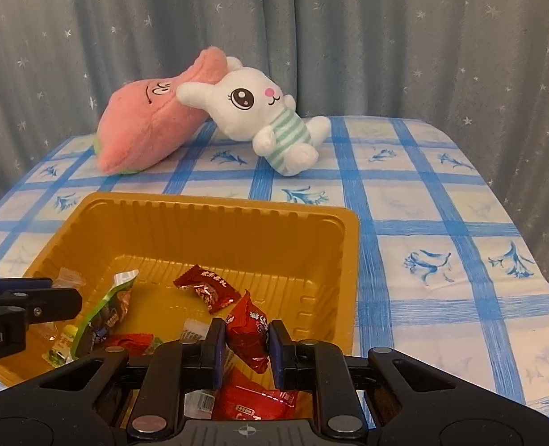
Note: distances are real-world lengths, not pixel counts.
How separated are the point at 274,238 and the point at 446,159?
35.4 cm

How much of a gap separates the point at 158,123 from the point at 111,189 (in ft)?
0.406

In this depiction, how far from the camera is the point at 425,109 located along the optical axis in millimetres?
647

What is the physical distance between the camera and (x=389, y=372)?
0.075m

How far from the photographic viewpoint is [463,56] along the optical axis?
1.833ft

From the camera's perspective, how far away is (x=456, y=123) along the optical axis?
0.651 m

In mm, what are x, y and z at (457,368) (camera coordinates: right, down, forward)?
(151, 113, 222)

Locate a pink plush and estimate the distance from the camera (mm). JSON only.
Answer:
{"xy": [154, 127], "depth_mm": 420}

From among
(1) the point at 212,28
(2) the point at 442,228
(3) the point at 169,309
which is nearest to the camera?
(3) the point at 169,309

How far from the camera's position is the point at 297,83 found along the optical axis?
622 mm

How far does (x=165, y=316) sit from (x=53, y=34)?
2.251ft

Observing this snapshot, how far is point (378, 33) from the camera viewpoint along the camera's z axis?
0.553 m

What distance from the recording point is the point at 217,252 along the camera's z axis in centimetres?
30.6

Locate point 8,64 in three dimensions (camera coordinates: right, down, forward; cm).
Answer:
(-64.1, -41.6, 56.0)

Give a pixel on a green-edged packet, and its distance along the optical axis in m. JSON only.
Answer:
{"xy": [103, 314], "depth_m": 0.245}

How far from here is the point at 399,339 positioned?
0.818 ft

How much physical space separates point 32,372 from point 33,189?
1.324ft

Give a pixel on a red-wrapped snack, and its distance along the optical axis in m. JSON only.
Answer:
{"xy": [250, 332], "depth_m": 0.127}

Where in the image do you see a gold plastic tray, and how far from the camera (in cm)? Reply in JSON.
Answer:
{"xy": [203, 224], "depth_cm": 29.4}

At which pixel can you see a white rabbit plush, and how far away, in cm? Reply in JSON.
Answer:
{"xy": [266, 112], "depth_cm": 39.4}

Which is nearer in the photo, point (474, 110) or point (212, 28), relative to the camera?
point (212, 28)

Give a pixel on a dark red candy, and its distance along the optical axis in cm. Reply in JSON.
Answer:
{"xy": [207, 289], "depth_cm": 27.6}

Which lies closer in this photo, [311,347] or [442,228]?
[311,347]
